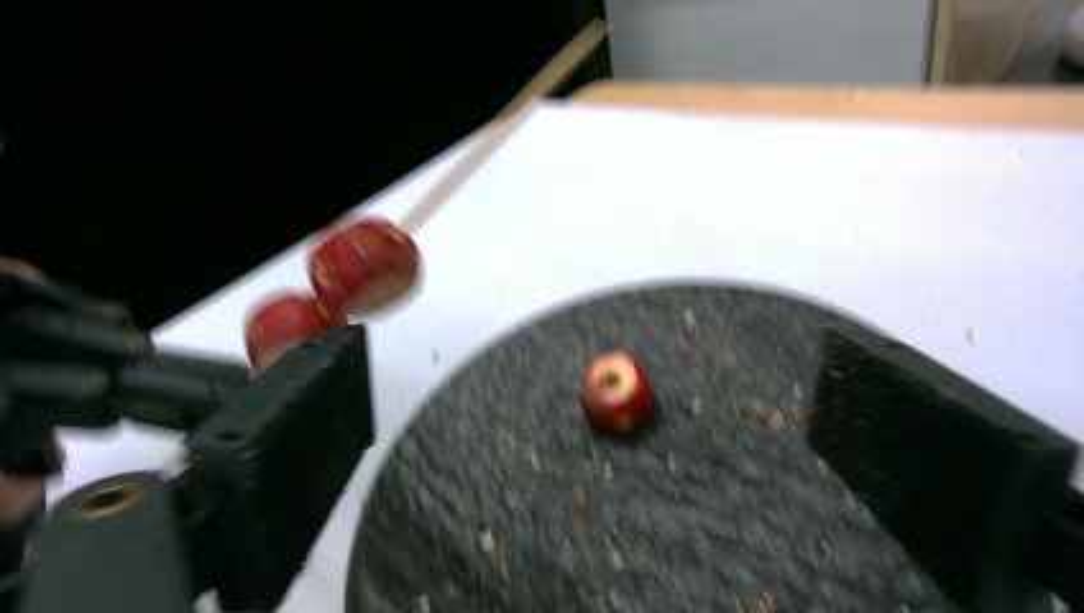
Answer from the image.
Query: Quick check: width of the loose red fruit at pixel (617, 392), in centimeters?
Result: 3cm.
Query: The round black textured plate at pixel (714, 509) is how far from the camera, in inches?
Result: 7in.
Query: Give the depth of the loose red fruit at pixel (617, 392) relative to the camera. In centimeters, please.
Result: 21cm.
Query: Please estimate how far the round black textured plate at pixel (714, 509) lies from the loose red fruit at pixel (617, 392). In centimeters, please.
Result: 5cm.
